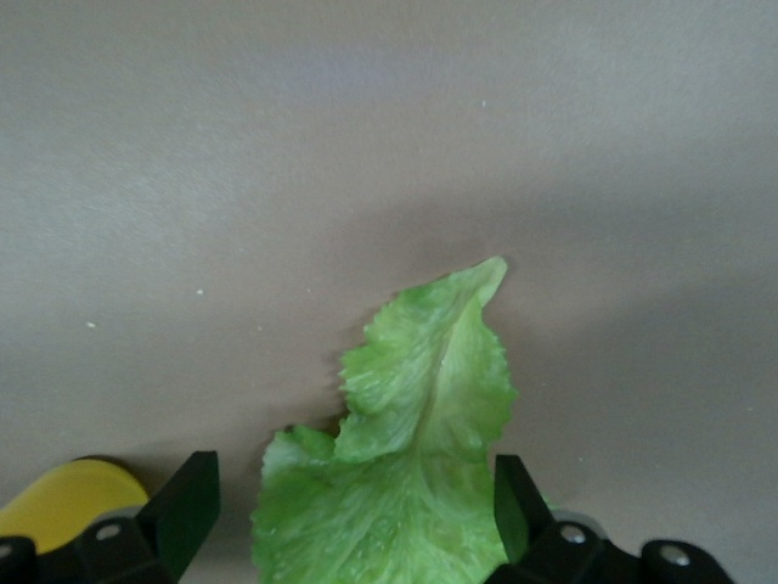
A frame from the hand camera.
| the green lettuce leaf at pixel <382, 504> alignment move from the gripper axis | 7mm right, 23mm down. |
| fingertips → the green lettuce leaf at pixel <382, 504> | 28mm. |
